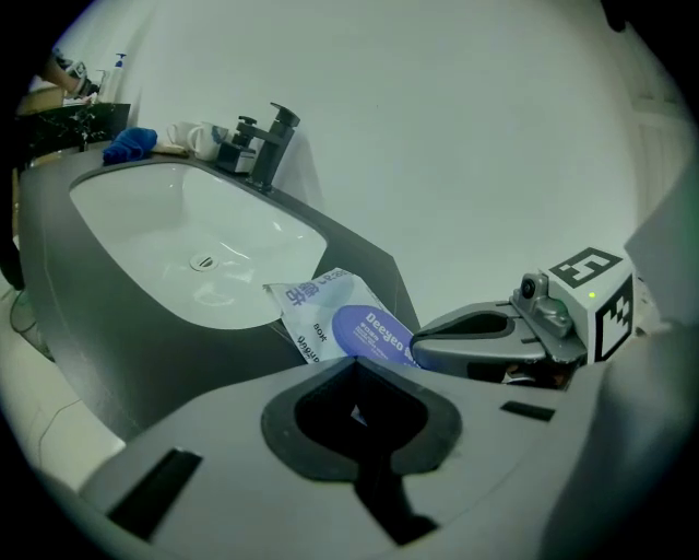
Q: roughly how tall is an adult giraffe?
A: an adult giraffe is usually around 4.5 to 5.5 metres tall.
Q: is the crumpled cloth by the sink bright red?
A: no, the crumpled cloth by the sink is blue.
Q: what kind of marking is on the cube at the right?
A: it has blocky black and white square markers on its faces.
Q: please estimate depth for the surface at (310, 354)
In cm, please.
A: Approximately 10.8 cm
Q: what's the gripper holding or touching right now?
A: it looks like it's got hold of a white packet with purple printing, or is at least right up against it.
